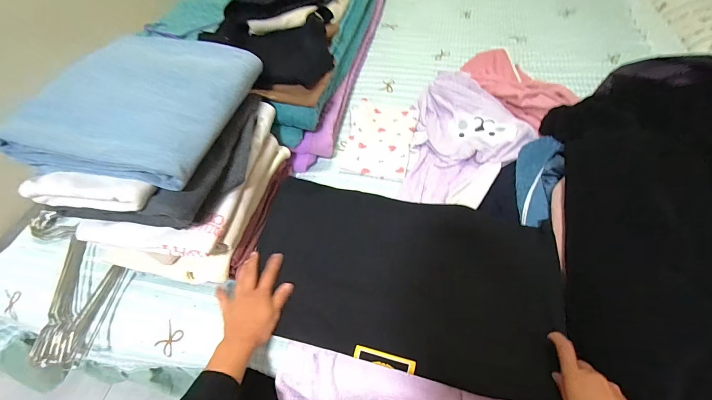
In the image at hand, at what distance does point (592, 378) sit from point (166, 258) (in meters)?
0.633

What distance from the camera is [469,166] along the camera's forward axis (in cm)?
70.6

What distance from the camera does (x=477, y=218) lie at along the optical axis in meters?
0.630

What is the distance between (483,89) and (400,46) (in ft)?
1.337

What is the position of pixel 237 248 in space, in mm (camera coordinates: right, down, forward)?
(-205, 85, 557)

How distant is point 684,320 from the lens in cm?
39.0

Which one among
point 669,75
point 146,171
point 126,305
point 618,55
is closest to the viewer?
point 146,171

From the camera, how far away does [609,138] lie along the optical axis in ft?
1.802

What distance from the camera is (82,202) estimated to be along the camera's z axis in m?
0.448

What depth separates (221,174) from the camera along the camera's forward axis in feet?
1.648

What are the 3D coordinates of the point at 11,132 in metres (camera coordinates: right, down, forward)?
(-0.443, -0.087, 0.416)

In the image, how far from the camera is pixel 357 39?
93.2 centimetres

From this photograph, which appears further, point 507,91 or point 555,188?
point 507,91

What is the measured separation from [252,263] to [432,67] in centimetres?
78.3

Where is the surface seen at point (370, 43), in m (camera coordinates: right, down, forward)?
(0.047, -0.520, 1.069)

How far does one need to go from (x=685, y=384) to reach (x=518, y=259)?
0.827 feet

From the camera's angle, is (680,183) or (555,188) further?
(555,188)

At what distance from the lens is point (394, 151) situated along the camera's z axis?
2.481 feet

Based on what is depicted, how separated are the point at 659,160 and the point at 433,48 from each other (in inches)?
29.70

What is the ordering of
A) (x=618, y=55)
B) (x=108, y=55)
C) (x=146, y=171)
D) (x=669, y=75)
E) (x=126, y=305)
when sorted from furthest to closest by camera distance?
1. (x=618, y=55)
2. (x=669, y=75)
3. (x=126, y=305)
4. (x=108, y=55)
5. (x=146, y=171)

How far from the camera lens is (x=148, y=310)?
2.032 ft

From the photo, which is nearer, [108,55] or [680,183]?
[680,183]

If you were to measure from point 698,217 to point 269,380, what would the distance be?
26.25 inches
